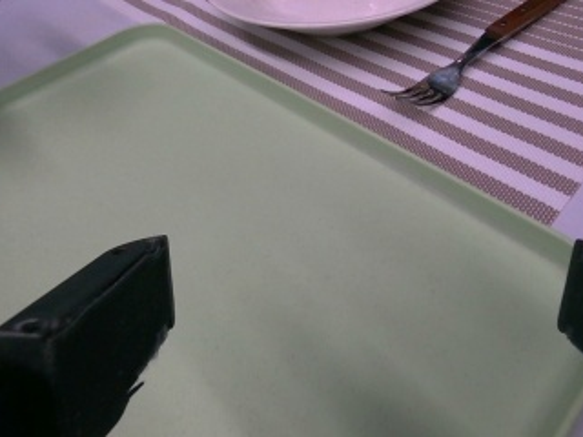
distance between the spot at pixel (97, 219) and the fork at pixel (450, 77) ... 8.9 in.
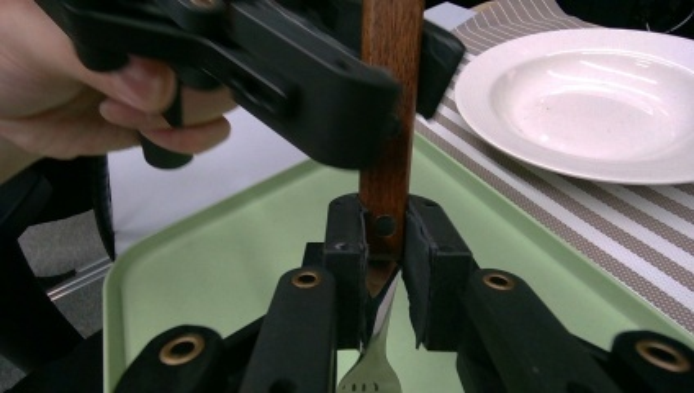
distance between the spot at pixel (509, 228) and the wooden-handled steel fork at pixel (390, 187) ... 7.3 in.
